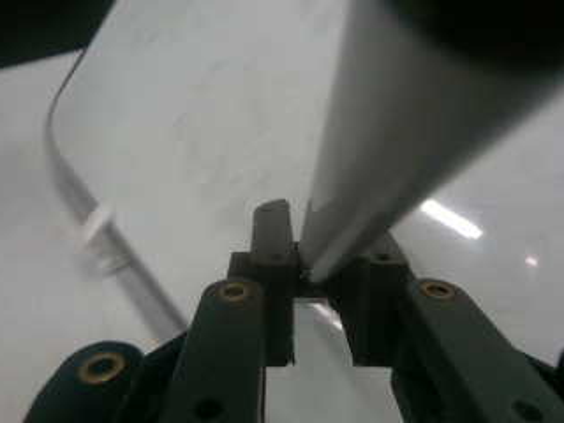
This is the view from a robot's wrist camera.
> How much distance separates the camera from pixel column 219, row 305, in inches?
2.7
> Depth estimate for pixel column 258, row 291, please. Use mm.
72
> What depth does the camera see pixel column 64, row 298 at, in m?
0.192
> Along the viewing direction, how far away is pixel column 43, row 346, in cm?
17.3
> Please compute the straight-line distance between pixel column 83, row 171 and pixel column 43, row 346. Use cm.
9.1
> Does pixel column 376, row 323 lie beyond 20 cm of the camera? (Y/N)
N
